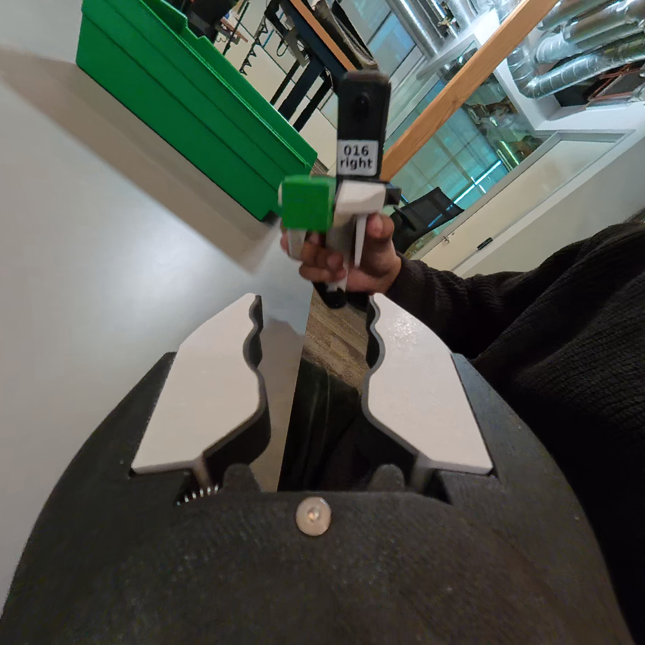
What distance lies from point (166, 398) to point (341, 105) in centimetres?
28.2

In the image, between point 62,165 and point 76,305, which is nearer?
point 76,305

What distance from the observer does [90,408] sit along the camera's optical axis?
13.6 centimetres

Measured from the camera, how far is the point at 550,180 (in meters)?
2.965

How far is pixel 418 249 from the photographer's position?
13.505 feet

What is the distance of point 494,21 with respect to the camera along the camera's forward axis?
3075 millimetres

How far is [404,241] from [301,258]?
6.549ft

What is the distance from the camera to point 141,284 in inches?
7.94

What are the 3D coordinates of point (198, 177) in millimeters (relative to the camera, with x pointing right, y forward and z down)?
(-162, 369, -189)

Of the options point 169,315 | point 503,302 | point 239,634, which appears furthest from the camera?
point 503,302

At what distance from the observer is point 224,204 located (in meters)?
0.375

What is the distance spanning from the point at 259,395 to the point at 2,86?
0.350m

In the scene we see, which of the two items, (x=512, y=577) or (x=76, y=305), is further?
(x=76, y=305)

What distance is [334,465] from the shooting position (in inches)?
10.97

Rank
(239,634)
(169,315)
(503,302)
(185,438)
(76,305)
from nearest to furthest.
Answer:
(239,634)
(185,438)
(76,305)
(169,315)
(503,302)

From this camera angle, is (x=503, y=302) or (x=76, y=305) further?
(x=503, y=302)

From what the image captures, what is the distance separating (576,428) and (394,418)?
0.706 feet

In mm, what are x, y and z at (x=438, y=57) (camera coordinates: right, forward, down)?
(1664, 4145, -3824)

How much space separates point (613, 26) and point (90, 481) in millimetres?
3431

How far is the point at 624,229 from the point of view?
304 mm

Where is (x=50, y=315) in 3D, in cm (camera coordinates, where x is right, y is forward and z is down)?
(-14.2, 14.9, -0.4)

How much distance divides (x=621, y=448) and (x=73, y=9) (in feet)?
2.680

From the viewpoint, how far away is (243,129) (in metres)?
0.343
